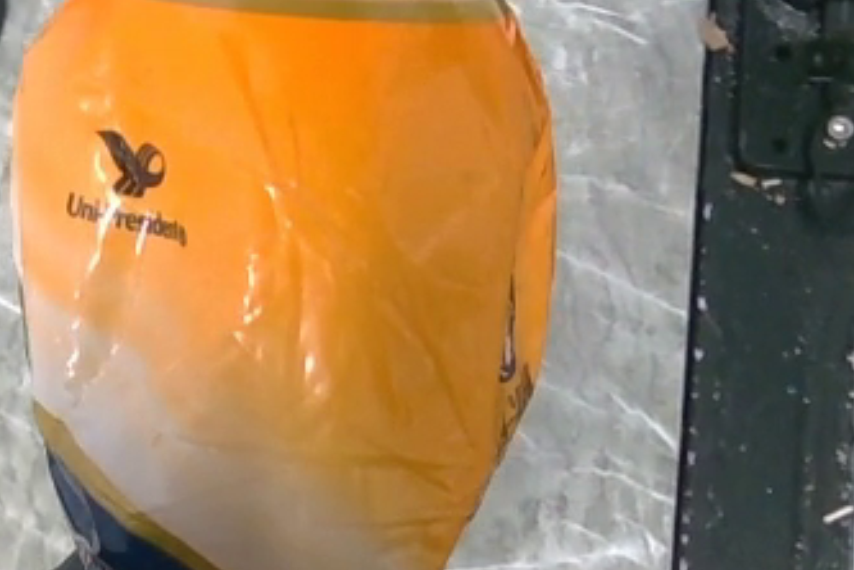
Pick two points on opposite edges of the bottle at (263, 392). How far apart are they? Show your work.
Physical size ≈ 4.4 cm
Endpoints: (34, 392), (532, 392)
Size in pixels = 532 - 34 = 498 px
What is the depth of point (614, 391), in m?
0.394
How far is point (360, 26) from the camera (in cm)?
7.6
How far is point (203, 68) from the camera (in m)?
0.077
